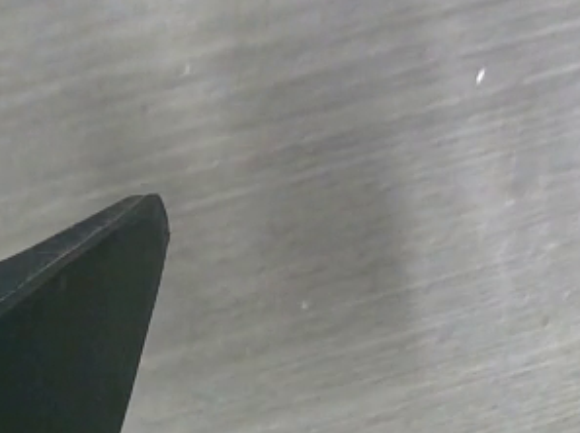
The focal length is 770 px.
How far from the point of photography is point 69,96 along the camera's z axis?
0.243 m

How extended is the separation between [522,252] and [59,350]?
0.545ft

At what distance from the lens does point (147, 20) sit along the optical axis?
0.241 metres

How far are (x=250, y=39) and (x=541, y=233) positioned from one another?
111mm

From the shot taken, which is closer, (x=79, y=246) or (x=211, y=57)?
(x=79, y=246)

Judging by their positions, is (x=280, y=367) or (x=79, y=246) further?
(x=280, y=367)

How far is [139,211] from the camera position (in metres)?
0.144

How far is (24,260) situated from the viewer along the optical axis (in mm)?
116

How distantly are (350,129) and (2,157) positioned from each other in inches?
4.18

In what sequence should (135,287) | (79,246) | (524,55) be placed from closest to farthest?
1. (79,246)
2. (135,287)
3. (524,55)

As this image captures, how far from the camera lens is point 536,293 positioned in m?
0.241

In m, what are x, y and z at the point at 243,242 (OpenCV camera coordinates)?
(-0.014, 0.008, 0.244)

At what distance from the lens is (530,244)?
24.1 cm

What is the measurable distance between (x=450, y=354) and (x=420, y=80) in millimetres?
87

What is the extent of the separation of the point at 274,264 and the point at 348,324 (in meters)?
0.030

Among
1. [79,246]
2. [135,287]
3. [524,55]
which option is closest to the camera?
[79,246]

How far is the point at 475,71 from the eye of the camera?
0.780 ft

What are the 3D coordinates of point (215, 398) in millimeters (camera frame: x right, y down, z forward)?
(-22, 55, 247)

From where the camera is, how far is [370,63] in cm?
23.9

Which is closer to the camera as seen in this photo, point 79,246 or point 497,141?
point 79,246

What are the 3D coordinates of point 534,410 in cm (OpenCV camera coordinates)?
(7.8, 6.2, 24.4)

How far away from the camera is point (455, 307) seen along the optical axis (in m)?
0.243

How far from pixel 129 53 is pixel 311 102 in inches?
2.29
